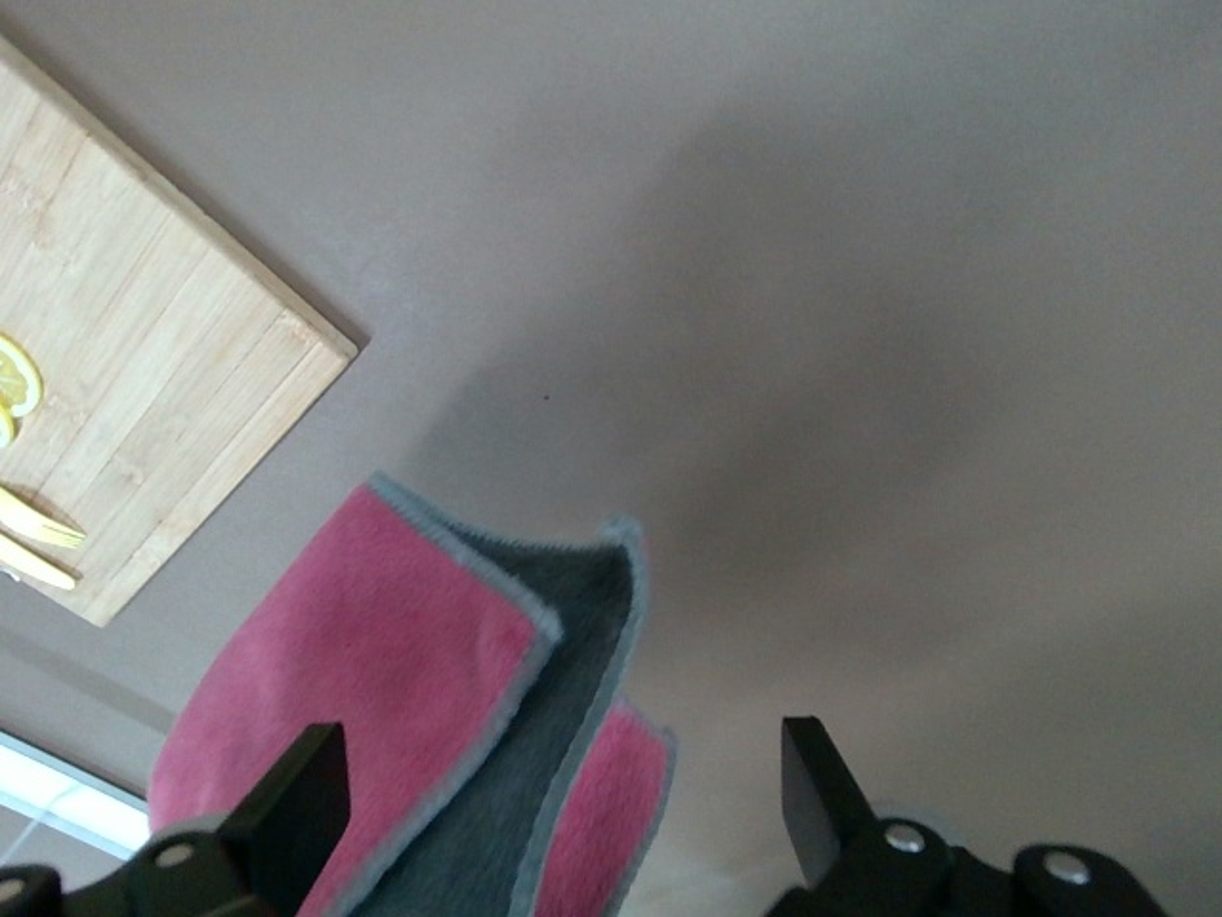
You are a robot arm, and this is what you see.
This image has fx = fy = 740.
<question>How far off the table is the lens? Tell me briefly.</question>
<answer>It's 352 millimetres up.</answer>
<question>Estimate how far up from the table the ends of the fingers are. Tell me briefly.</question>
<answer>The drop is 250 millimetres.</answer>
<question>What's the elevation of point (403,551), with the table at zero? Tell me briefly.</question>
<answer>It's 157 millimetres up.</answer>
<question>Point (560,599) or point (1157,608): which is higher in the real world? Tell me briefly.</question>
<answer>Point (560,599) is higher.</answer>
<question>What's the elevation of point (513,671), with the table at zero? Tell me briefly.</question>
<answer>It's 205 millimetres up.</answer>
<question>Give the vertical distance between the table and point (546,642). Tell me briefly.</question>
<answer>It's 196 millimetres up.</answer>
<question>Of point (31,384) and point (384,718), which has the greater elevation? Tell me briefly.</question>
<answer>It's point (384,718).</answer>
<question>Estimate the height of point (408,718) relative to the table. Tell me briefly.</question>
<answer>Its height is 218 millimetres.</answer>
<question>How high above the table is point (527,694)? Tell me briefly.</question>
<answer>Its height is 208 millimetres.</answer>
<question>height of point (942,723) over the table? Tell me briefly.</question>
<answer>It's 0 millimetres up.</answer>
